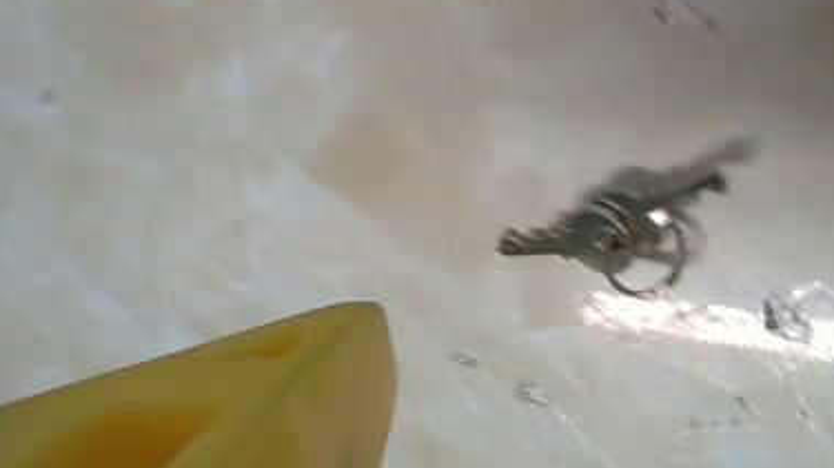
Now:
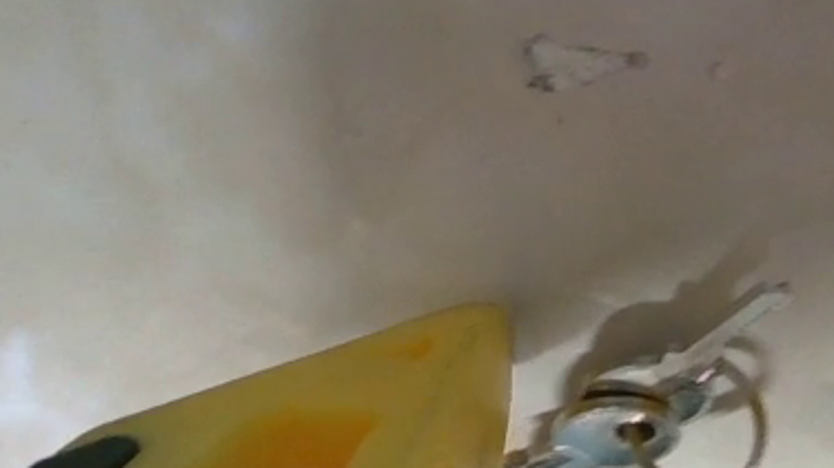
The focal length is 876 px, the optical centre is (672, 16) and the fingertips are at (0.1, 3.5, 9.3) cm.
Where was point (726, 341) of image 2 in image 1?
[680, 210]
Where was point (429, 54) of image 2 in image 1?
out of view
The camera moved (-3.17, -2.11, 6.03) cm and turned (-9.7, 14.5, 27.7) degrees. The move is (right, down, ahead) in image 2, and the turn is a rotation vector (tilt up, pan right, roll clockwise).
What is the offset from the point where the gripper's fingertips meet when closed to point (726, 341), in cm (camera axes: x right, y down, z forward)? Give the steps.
Match in image 1: (680, 210)
Lens distortion: small
With the camera's turn undone = (680, 210) rotated by (9.7, -14.5, -27.7) degrees = (520, 93)
Disparity in y = 93 - 341 = -248 px
Pixels from centre = 93 - 16 = 77 px
Depth = (focal length × move down - pixels from centre × move ahead) / disparity = (876 × (-2.11) - 77 × 6.03) / (-248) = (-1848.36 - 464.31) / (-248) = -2312.67 / (-248) = 9.3 cm
Right of the camera = (x - centre x) × depth / focal length = (726 - 672) × 9.3 / 876 = 0.6 cm
Down from the camera = (y - centre y) × depth / focal length = (341 - 16) × 9.3 / 876 = 3.5 cm
Offset = (right, down, depth) - fingertips = (0.6, 3.5, 9.3) - (0.1, 3.5, 9.3) = (0.5, 0.0, 0.0) cm
Between the fingers? yes
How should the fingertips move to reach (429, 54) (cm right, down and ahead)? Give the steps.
Match in image 1: out of view, so can't triangulate
Depth by eye ≈ 8.3 cm
Right of the camera = (x - centre x) × depth / focal length = (429 - 672) × 8.3 / 876 = -2.3 cm
Down from the camera = (y - centre y) × depth / focal length = (54 - 16) × 8.3 / 876 = 0.4 cm
Offset = (right, down, depth) - fingertips = (-2.3, 0.4, 8.3) - (0.1, 3.5, 9.3) = (-2.4, -3.1, -1.0) cm
Between the fingers? no
